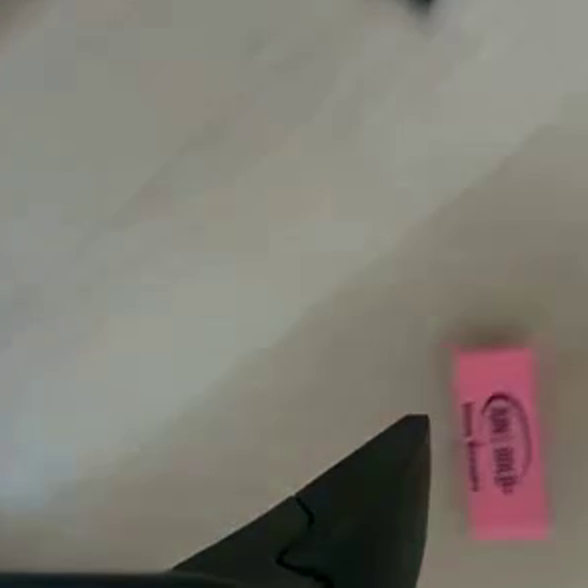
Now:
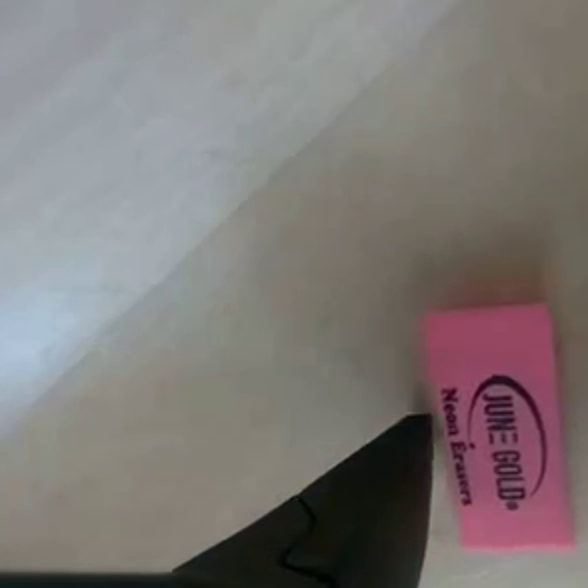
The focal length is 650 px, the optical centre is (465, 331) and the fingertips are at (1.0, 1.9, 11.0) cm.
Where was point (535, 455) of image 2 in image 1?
[522, 450]
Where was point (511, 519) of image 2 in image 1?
[505, 503]
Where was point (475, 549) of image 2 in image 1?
[478, 531]
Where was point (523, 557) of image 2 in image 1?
[514, 541]
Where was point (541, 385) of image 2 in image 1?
[527, 399]
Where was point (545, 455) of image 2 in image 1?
[529, 450]
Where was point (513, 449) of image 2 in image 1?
[507, 446]
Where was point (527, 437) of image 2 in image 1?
[517, 437]
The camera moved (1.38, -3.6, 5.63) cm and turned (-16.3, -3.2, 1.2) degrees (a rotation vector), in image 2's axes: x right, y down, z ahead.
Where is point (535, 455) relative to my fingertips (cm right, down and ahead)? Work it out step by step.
Match in image 1: (522, 450)
Lens distortion: small
Corrected for the turn = (522, 450) rotated by (16.3, 3.2, -1.2) degrees = (559, 262)
Parallax in y = 262 - 455 = -193 px
Pixels from centre = 262 - 331 = -69 px
Depth = (focal length * move down - pixels from centre * move ahead) / parallax = (650 * (-3.6) - (-69) * 5.63) / (-193) = (-2340 - (-388.47)) / (-193) = -1951.53 / (-193) = 10.1 cm
Right of the camera = (x - centre x) * depth / focal length = (535 - 465) * 10.1 / 650 = 1.1 cm
Down from the camera = (y - centre y) * depth / focal length = (455 - 331) * 10.1 / 650 = 1.9 cm
From the fingertips = (right, down, depth) - fingertips = (1.1, 1.9, 10.1) - (1.0, 1.9, 11.0) = (0.1, 0.0, -0.9) cm
If I closed now, would that point be between the fingertips? yes
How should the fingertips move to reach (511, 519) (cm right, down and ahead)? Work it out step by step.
Match in image 1: (505, 503)
Lens distortion: small
Corrected for the turn = (505, 503) rotated by (16.3, 3.2, -1.2) degrees = (542, 313)
Parallax in y = 313 - 519 = -206 px
Pixels from centre = 313 - 331 = -18 px
Depth = (focal length * move down - pixels from centre * move ahead) / parallax = (650 * (-3.6) - (-18) * 5.63) / (-206) = (-2340 - (-101.34)) / (-206) = -2238.66 / (-206) = 10.9 cm
Right of the camera = (x - centre x) * depth / focal length = (511 - 465) * 10.9 / 650 = 0.8 cm
Down from the camera = (y - centre y) * depth / focal length = (519 - 331) * 10.9 / 650 = 3.2 cm
From the fingertips = (right, down, depth) - fingertips = (0.8, 3.2, 10.9) - (1.0, 1.9, 11.0) = (-0.2, 1.3, -0.1) cm
If I closed now, would that point be between the fingertips? maybe
